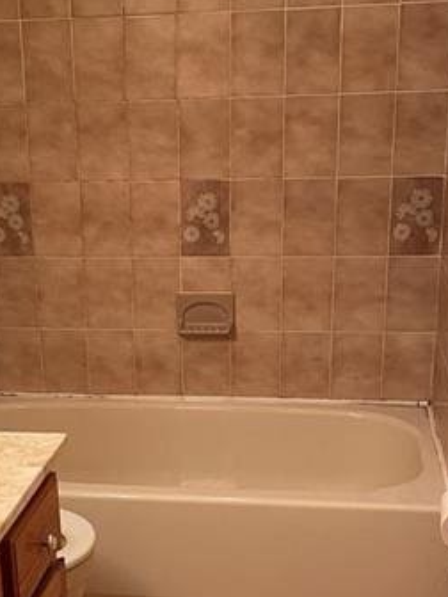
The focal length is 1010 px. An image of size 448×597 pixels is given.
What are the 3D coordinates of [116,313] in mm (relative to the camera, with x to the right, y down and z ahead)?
(-351, 50, 3268)

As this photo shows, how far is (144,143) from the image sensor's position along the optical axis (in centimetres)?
314

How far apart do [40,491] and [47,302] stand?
1.84 metres

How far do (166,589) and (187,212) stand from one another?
1169 millimetres

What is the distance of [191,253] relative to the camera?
320 cm

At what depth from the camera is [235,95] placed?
308 centimetres

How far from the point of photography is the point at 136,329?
10.7 feet

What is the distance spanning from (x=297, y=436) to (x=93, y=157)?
109 cm

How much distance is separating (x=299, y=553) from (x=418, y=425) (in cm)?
69

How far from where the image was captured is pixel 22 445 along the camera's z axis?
155cm

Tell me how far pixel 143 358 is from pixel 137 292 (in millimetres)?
220

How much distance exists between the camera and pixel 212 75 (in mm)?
3076

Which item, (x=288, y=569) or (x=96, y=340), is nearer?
(x=288, y=569)

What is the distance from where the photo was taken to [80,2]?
10.0 feet

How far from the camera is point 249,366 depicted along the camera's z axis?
328 cm

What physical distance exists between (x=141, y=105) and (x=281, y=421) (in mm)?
1082

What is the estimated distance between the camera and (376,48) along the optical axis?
302 cm

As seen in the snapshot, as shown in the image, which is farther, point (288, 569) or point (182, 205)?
point (182, 205)

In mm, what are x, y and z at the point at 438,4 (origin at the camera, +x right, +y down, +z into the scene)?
(590, -813, 2974)

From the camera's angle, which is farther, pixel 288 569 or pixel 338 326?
pixel 338 326

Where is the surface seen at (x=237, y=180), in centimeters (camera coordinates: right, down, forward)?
(4, -36, 313)
